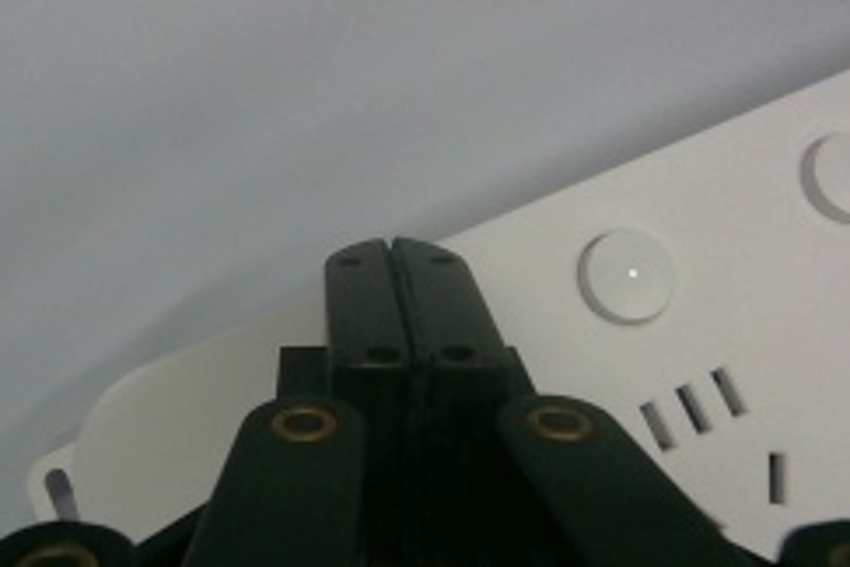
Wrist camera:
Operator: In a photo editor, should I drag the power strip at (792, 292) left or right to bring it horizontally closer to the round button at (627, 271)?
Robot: left
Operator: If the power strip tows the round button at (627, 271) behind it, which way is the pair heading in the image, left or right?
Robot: right
